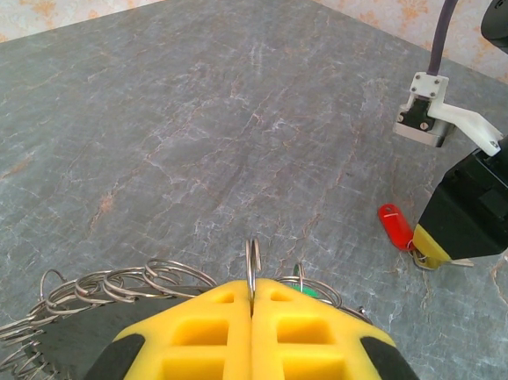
Query: Give me a length estimate for the red tag located at 401,234. No need to be exact. Tell me briefly.
Result: Looks like 5cm.
Query: How wide does the hand have to open to take the red tag located at 401,234? No need to be exact. Tell me briefly.
Result: About 2cm.
